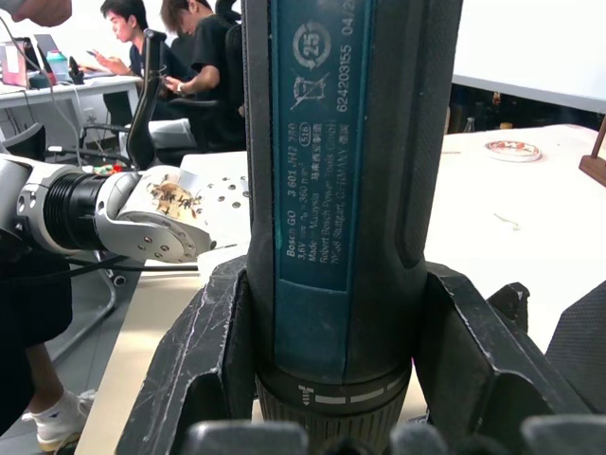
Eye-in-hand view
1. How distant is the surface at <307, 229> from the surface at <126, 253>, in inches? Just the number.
9.2
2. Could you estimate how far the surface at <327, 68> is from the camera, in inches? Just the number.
2.2
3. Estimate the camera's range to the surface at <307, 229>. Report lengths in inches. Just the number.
2.5
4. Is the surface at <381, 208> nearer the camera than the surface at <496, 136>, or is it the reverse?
surface at <381, 208>
